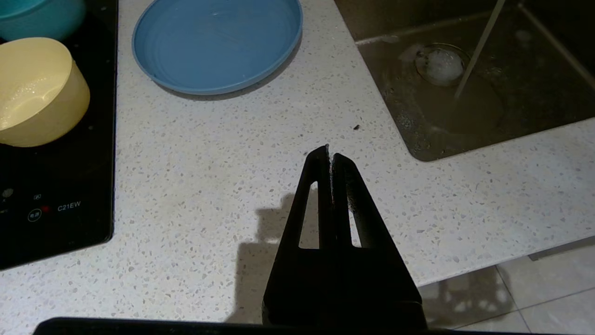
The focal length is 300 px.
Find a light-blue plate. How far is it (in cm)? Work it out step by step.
Location: (216, 42)
Edges: (132, 48), (296, 48)
Size in the image = 296 − 132 = 164 px
True size ≈ 19.1 cm
Distance from the camera = focal length × true size ÷ size in the image = 300 × 19.1 ÷ 164 = 34.9 cm
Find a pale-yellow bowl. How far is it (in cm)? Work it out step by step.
Location: (40, 90)
Edges: (45, 37), (45, 144)
Size in the image = 144 − 37 = 107 px
True size ≈ 11.2 cm
Distance from the camera = focal length × true size ÷ size in the image = 300 × 11.2 ÷ 107 = 31.4 cm
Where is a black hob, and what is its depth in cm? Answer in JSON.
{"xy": [56, 204], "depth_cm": 28.4}
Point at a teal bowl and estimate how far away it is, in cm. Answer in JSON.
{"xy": [42, 16], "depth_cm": 33.8}
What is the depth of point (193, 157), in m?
0.308
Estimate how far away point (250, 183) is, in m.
0.293
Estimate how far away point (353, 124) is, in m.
0.313
